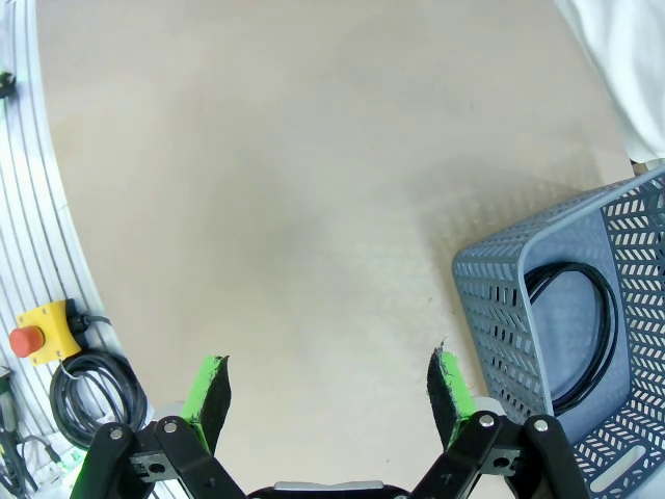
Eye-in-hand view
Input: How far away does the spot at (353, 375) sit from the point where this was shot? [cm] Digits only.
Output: 32.5
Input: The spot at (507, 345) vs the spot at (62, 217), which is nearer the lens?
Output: spot at (507, 345)
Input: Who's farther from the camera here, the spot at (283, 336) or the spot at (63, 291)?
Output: spot at (63, 291)
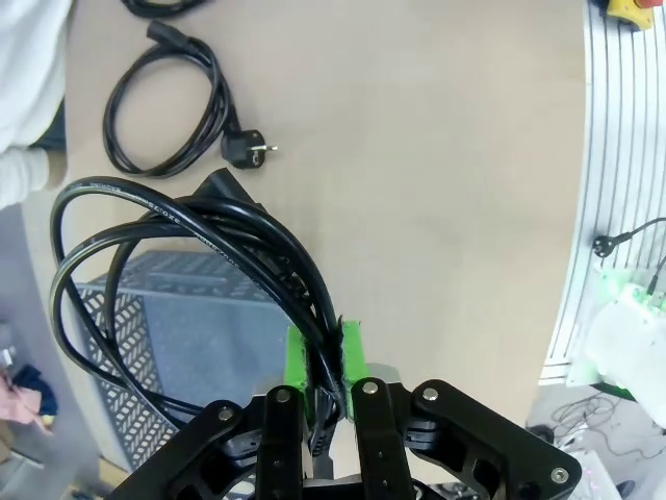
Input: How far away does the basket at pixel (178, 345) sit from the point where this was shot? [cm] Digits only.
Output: 44.2
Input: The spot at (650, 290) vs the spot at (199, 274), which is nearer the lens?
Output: spot at (199, 274)
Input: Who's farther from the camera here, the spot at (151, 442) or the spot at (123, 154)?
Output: spot at (151, 442)
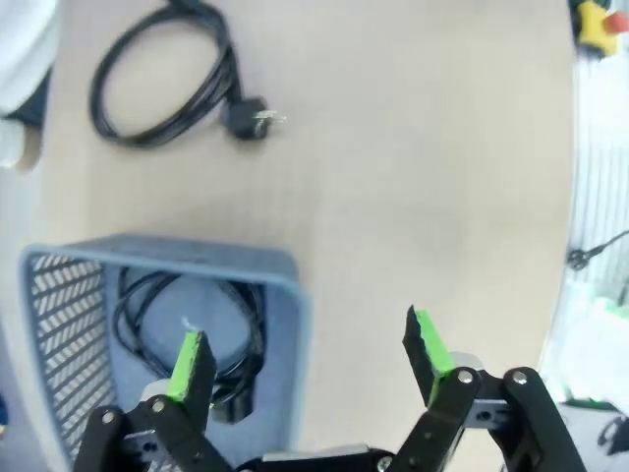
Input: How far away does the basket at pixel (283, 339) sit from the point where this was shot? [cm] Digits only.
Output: 34.5
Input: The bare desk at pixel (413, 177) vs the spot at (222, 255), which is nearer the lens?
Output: spot at (222, 255)
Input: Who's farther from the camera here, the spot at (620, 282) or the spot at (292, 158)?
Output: spot at (620, 282)
